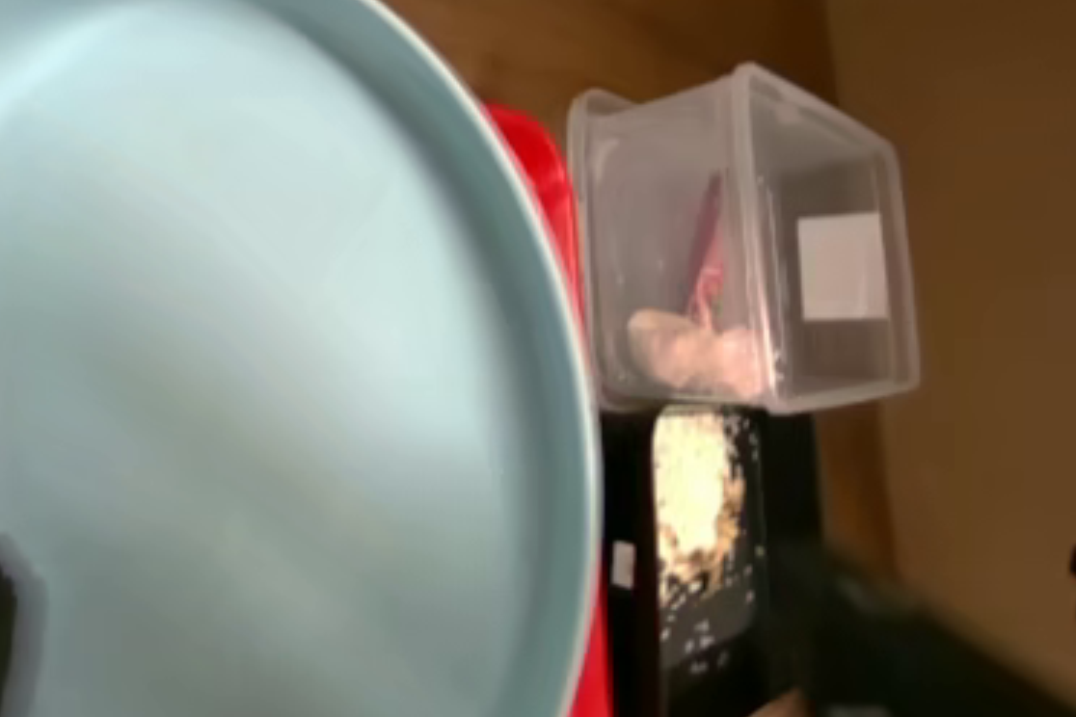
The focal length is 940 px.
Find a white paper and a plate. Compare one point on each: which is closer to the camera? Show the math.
White paper: pixel (840, 238), depth ≈ 72.8 cm
Plate: pixel (172, 348), depth ≈ 17.7 cm
Depths: 17.7 < 72.8
Answer: plate
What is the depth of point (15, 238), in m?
0.192
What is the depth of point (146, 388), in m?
0.180
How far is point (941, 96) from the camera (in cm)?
90.3
